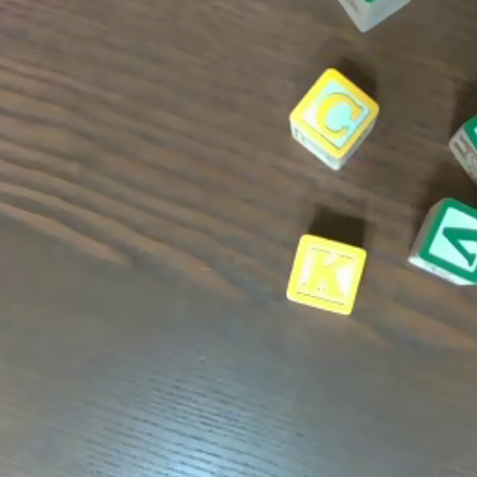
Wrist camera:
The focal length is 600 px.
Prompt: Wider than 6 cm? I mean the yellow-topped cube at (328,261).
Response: No.

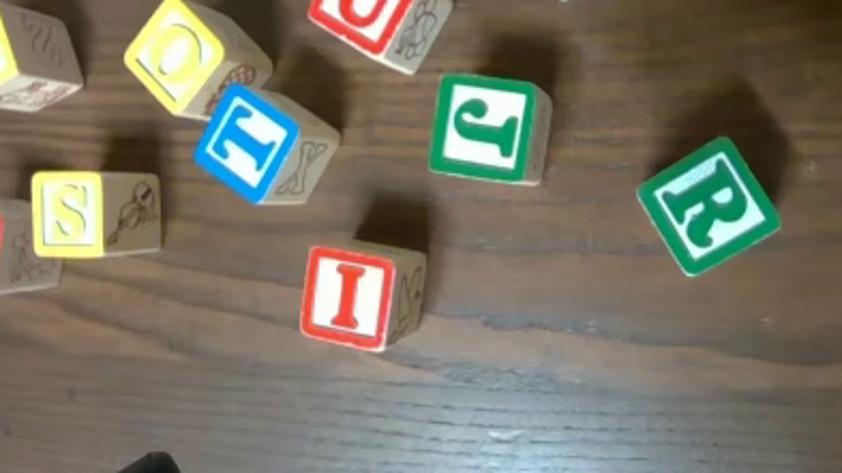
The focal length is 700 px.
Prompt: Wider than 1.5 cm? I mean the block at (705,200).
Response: Yes.

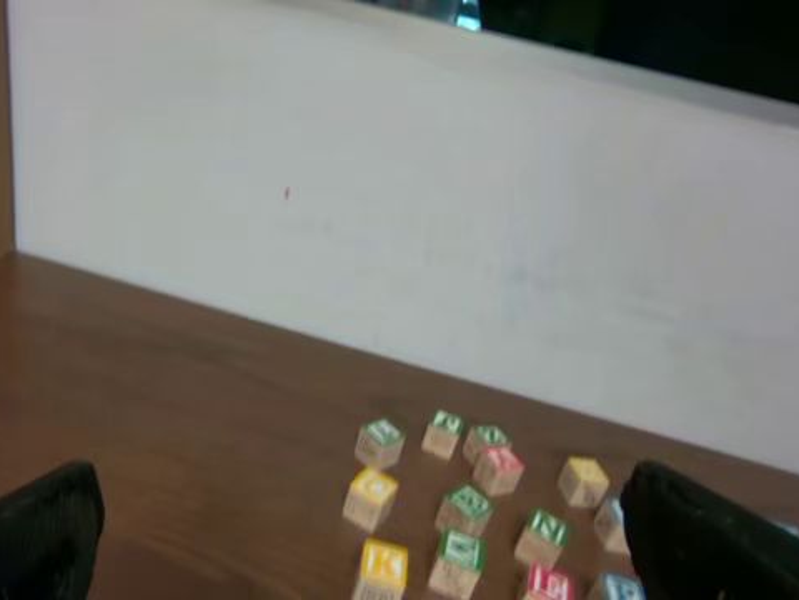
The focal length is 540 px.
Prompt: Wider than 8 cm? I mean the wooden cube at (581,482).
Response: No.

